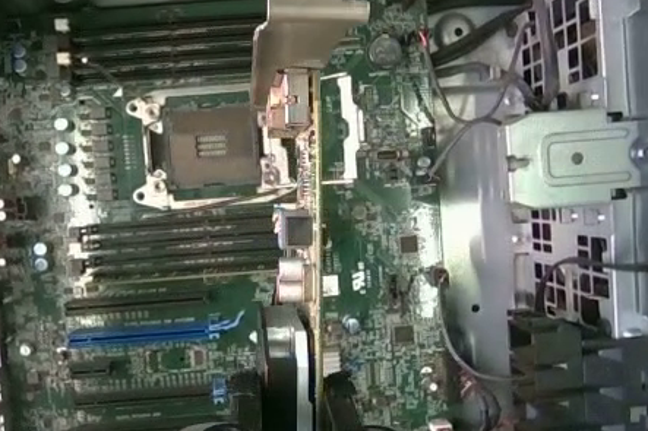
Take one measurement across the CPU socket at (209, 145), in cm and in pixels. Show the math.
Real size ≈ 8.4 cm
Opposite edges: (144, 151), (277, 140)
Size in pixels = √((277 − 144)² + (151 − 140)²) = 133 px
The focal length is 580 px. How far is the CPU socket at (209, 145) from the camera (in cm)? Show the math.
Depth = focal length × real size ÷ size in pixels = 580 × 8.4 ÷ 133 = 36.6 cm
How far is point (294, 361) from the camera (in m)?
0.14
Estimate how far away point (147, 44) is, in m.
0.36
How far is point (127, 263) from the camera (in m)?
0.37
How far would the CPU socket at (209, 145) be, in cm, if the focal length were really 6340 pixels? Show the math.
Depth = focal length × real size ÷ size in pixels = 6340 × 8.4 ÷ 133 = 400.4 cm
